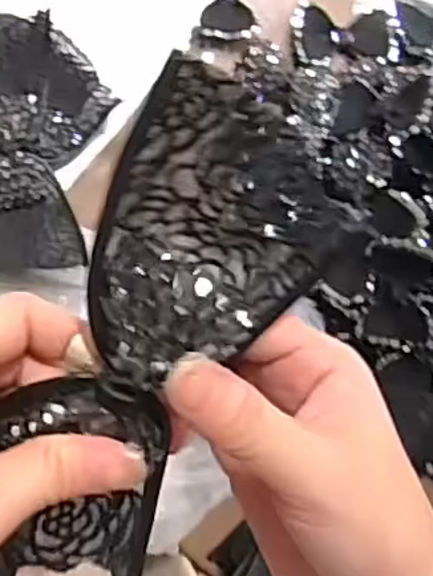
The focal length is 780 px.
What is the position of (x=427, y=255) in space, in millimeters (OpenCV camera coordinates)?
(149, -24, 570)

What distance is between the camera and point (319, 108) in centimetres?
65.4

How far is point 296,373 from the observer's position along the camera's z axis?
0.28 m

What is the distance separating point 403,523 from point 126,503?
0.10 m

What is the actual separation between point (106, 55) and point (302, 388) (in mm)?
460

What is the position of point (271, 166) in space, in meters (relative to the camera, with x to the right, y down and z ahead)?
(0.017, -0.038, 0.244)

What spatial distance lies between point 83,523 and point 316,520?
0.299ft

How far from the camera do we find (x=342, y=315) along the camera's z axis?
24.84 inches

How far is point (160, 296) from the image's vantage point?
0.806 feet

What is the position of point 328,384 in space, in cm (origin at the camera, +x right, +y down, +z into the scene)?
(3.8, 3.3, 27.7)

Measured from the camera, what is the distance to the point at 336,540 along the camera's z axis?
0.26 metres

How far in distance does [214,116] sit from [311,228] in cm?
5.4

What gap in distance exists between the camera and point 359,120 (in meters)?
0.64

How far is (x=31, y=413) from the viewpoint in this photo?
259mm

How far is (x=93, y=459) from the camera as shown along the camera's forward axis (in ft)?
0.83

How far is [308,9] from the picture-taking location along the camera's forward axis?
659 millimetres
